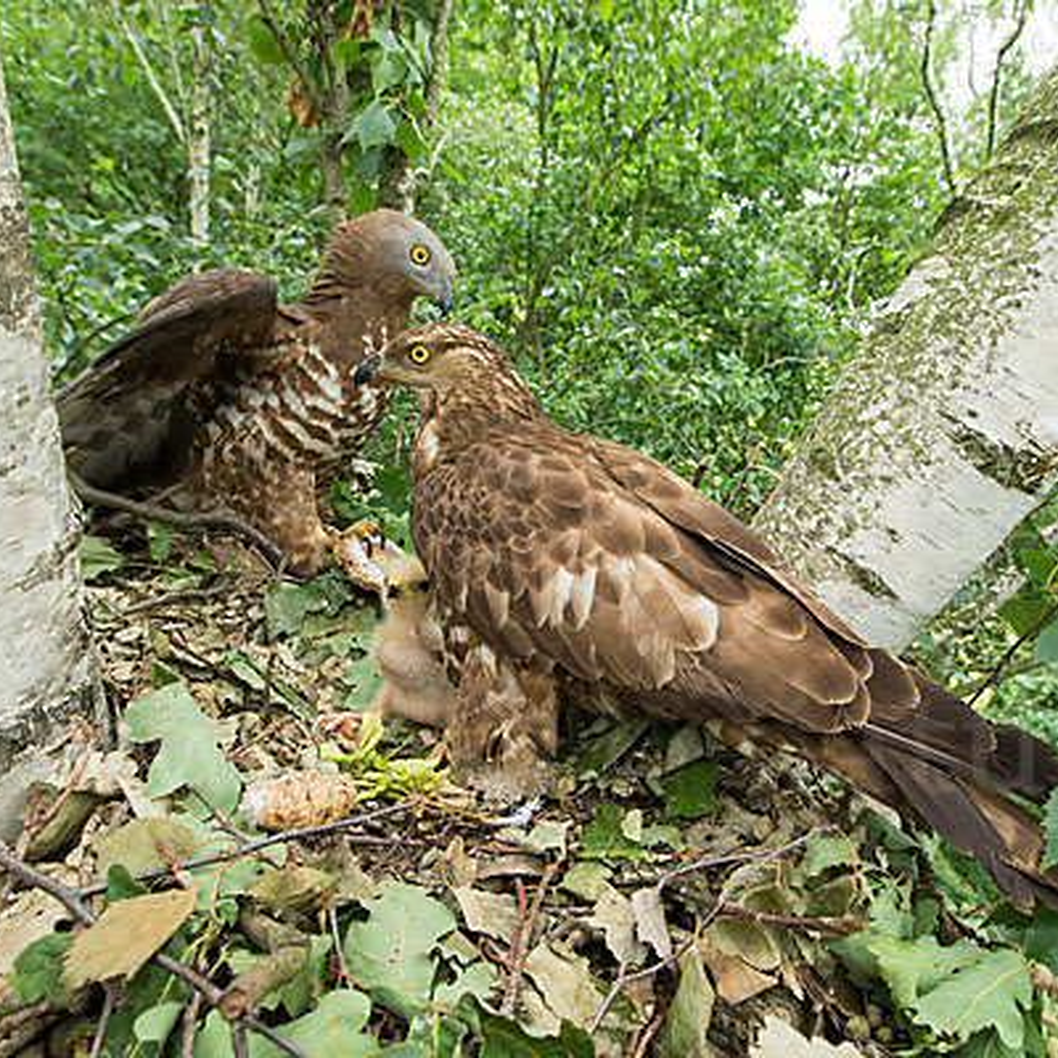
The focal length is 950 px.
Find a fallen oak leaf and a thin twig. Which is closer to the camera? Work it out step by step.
Fallen oak leaf: pixel (125, 937), depth: about 42.7 cm
Thin twig: pixel (265, 845), depth: about 48.5 cm
Comparison: 42.7 < 48.5
Closer to the camera: fallen oak leaf
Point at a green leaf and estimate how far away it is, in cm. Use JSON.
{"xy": [903, 961], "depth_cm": 54.4}
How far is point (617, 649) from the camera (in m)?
0.662
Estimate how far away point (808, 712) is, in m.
0.597
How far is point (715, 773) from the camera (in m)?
0.676
